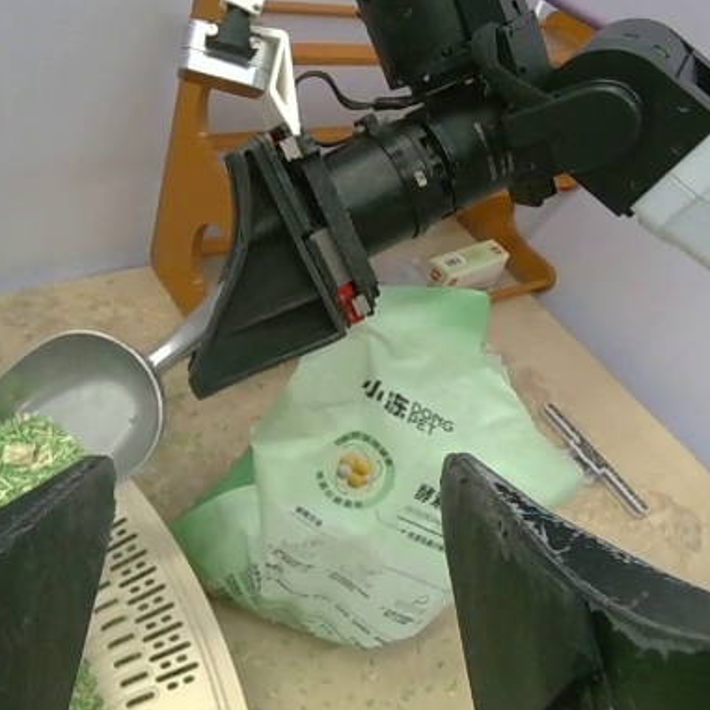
Q: Seen from the wrist camera, if the arm fetches the grey metal scoop @ column 81, row 379 and brings it back to the gripper's starting point, is the trip back a move to the left?
A: no
Q: Which word, left or right, makes 'the grey metal scoop @ column 81, row 379 is not to the ___ of the gripper' true from the camera's view?
A: right
